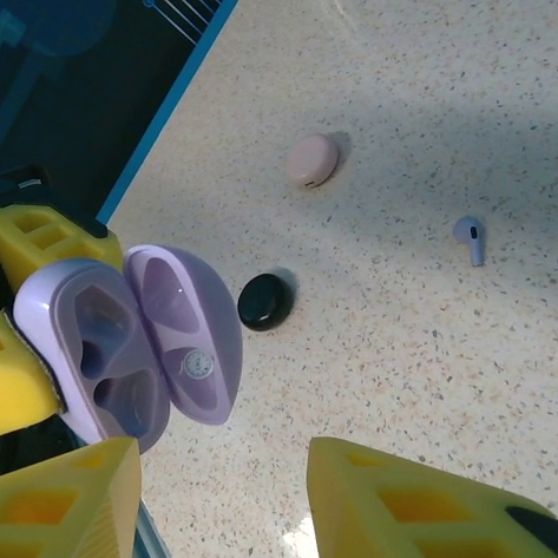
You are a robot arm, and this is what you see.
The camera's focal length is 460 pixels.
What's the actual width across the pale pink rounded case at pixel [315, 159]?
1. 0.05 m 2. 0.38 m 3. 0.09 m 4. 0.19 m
1
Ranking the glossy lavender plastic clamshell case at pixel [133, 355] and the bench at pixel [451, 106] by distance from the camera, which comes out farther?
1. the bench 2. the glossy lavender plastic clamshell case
1
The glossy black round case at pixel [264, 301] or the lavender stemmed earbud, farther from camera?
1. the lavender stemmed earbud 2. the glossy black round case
2
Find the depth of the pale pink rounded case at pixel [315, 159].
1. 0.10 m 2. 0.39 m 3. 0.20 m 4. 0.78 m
2
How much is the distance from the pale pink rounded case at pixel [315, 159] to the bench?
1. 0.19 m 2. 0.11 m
2
